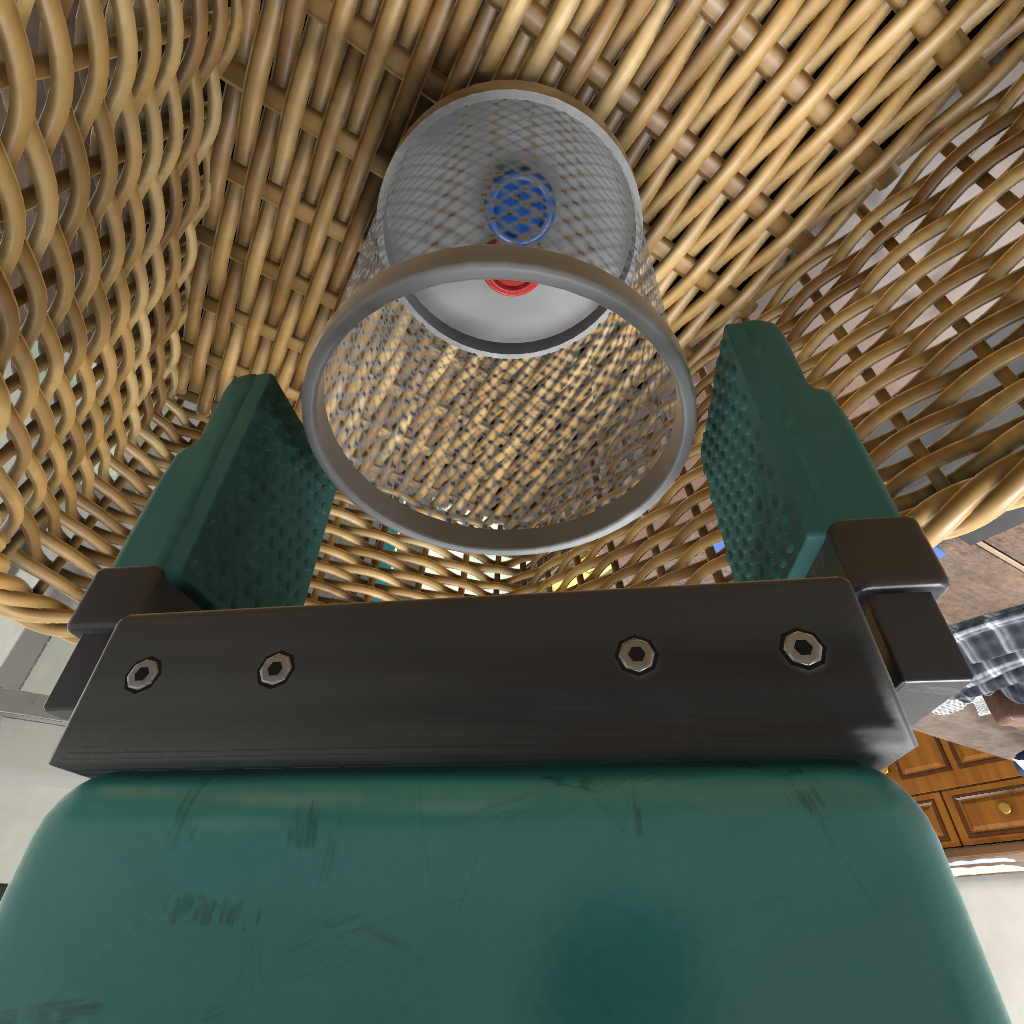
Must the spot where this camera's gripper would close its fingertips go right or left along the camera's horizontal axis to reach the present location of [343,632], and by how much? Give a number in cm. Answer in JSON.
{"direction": "left", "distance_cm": 1.9}

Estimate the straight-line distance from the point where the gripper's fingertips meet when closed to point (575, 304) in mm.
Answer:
86

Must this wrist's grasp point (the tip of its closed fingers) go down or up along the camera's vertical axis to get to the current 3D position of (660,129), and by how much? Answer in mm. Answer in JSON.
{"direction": "up", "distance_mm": 86}

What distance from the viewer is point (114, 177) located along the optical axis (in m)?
0.123

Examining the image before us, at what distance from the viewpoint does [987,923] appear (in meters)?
1.823

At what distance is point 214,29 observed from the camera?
0.134 meters

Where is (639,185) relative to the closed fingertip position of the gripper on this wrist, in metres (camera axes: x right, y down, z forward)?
(0.042, -0.078, 0.040)

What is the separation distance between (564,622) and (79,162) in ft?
0.438

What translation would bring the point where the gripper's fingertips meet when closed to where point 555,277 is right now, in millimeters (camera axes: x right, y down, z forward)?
(9, -15, -42)

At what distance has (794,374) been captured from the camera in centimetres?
9.7

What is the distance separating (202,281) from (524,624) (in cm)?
19.5

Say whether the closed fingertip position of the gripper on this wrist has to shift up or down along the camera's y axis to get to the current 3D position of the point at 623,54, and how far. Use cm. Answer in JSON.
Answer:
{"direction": "up", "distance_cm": 9.7}

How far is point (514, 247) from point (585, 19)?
98 millimetres

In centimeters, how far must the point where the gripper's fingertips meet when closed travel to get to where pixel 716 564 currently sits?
9.9

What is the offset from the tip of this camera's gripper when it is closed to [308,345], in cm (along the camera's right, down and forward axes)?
(-7.6, -4.2, 8.5)

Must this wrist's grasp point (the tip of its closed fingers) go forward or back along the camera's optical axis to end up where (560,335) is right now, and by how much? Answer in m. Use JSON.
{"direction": "forward", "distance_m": 0.073}

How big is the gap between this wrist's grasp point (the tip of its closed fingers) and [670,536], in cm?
10.6

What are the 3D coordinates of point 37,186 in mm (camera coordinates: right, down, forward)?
(-91, -62, 106)

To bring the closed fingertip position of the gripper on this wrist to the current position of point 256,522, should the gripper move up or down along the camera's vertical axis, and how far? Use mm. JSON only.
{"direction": "down", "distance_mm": 25}

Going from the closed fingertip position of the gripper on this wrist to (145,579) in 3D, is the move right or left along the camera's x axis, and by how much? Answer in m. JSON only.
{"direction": "left", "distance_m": 0.055}
